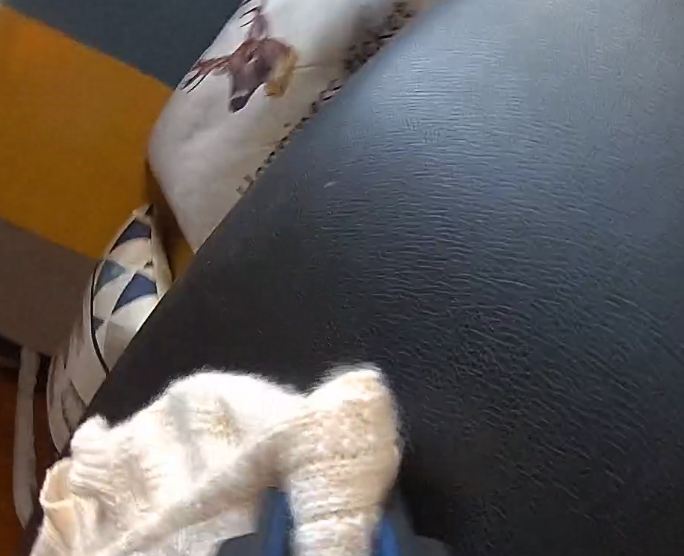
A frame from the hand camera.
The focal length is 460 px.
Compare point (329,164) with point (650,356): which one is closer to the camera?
point (650,356)
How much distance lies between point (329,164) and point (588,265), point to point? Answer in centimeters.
12.7 centimetres
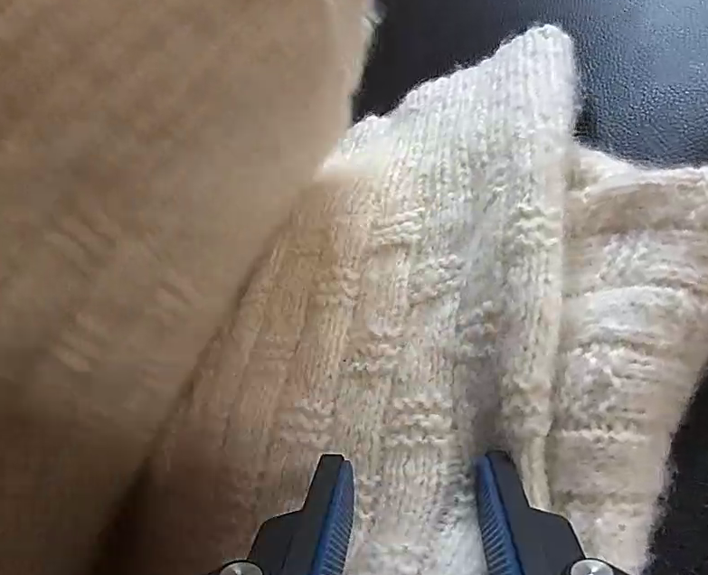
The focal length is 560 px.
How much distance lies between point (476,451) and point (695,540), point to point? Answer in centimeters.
5.3 centimetres
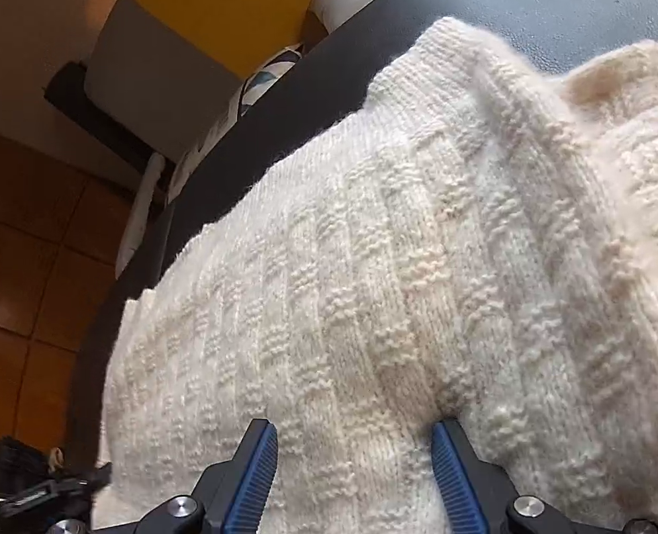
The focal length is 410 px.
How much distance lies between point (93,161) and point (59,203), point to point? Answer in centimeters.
22.4 centimetres
